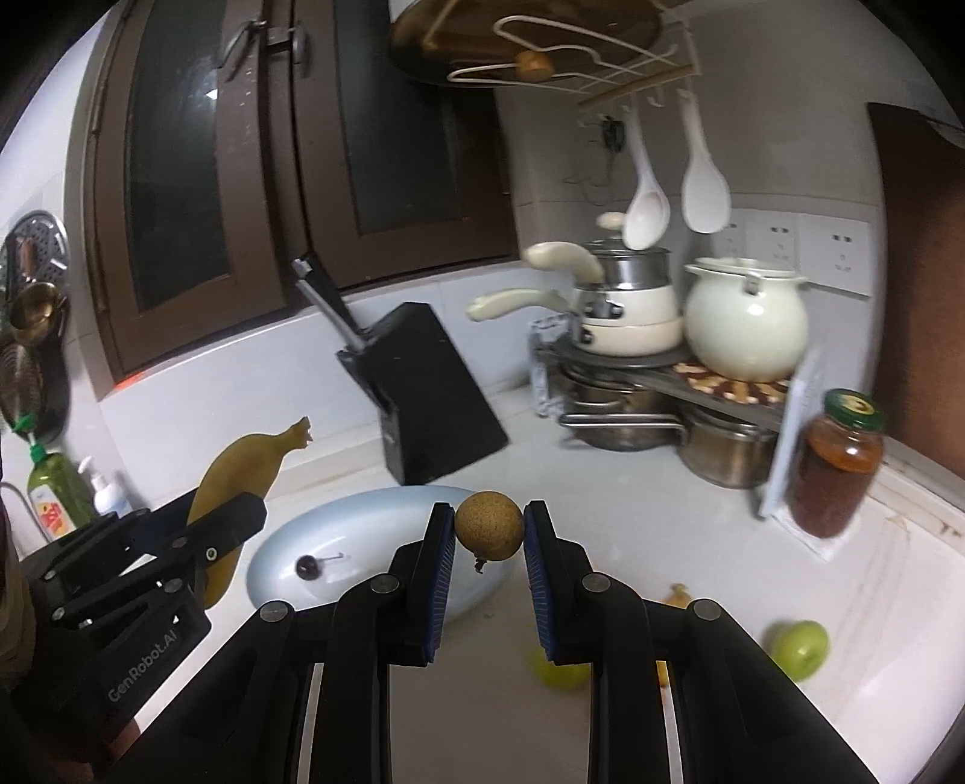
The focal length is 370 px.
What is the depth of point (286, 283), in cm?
45.2
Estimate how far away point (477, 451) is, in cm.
52.3
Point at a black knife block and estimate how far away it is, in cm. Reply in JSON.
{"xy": [437, 420], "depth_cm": 47.1}
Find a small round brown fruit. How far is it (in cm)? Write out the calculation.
Position in the image: (487, 518)
Edges: (471, 496), (508, 557)
Apparent span = √((508 - 471)² + (557 - 496)²) = 71 px
True span ≈ 2.3 cm
Distance from the camera = focal length × true span / apparent span = 370 × 2.3 / 71 = 12.0 cm
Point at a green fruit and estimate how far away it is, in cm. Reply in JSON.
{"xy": [558, 676], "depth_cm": 20.5}
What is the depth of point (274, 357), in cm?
44.9
